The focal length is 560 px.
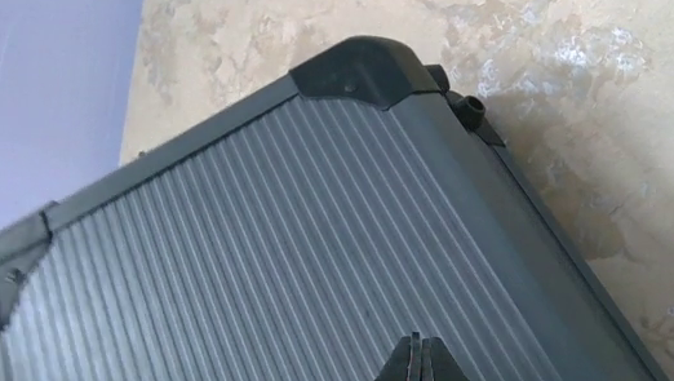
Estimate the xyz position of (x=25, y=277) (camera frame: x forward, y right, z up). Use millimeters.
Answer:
(266, -133, -38)

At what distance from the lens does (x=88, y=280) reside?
0.820 ft

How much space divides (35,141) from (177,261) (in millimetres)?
555

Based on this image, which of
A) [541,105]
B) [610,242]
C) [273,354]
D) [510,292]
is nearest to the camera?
[510,292]

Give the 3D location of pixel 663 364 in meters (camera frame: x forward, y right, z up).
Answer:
(0.225, 0.143, -0.077)

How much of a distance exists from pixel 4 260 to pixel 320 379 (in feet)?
0.539

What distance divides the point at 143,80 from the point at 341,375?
22.58 inches

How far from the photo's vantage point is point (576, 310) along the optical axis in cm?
16.9

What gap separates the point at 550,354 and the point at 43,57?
0.674m

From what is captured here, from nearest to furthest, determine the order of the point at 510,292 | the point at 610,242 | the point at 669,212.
the point at 510,292
the point at 669,212
the point at 610,242

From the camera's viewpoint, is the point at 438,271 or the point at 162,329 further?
the point at 162,329

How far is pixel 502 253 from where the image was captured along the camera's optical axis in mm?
178

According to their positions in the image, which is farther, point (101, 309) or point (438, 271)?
point (101, 309)

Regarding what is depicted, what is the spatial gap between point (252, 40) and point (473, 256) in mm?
370

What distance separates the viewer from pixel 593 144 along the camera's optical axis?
0.253 metres

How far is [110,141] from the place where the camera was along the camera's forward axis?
0.749m

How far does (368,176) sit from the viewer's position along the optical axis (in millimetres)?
210

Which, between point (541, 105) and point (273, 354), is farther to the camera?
point (541, 105)

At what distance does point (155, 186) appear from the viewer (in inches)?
9.94

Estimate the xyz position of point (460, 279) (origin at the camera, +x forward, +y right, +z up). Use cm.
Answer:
(18.1, 4.1, -2.9)

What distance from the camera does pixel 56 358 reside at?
0.244 metres

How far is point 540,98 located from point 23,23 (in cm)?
59.3

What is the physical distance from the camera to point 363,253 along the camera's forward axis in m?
0.200
